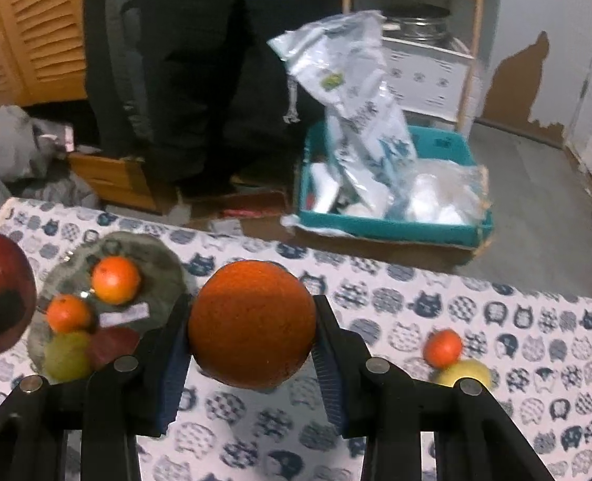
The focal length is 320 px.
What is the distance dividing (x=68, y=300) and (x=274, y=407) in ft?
0.951

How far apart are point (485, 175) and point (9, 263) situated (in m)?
0.558

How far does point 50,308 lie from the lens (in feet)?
1.070

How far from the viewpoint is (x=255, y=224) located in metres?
0.776

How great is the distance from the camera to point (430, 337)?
1.175 feet

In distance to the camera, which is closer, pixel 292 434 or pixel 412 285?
pixel 292 434

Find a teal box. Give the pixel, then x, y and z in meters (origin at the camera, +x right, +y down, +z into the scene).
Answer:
(396, 197), at (0.178, -0.073, 0.547)

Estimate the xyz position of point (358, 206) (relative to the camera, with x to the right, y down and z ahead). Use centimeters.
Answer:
(11.1, -5.9, 56.7)

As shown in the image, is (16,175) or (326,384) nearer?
(326,384)

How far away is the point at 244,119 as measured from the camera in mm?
612

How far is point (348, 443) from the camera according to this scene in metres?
0.296

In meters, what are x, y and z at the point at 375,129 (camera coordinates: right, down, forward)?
(0.147, -0.196, 0.549)

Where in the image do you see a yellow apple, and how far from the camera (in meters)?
(463, 371), 0.290 meters

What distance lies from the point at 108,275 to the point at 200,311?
334mm

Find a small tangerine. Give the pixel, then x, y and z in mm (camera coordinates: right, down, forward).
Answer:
[445, 348], at (172, 122, 327)

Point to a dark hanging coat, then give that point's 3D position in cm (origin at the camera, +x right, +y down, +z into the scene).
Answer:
(212, 13), at (-12.1, -35.9, 41.0)

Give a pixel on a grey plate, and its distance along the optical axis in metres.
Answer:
(154,263), 0.426 metres

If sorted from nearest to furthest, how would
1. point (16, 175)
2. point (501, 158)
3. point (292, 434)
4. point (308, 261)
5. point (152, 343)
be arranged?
point (152, 343) → point (292, 434) → point (308, 261) → point (16, 175) → point (501, 158)

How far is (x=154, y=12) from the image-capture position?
386mm

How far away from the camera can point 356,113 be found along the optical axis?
504mm

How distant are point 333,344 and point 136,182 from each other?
915mm

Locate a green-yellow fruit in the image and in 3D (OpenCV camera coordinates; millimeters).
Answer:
(67,356), at (-253, 138, 285)

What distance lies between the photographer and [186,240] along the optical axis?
440 millimetres
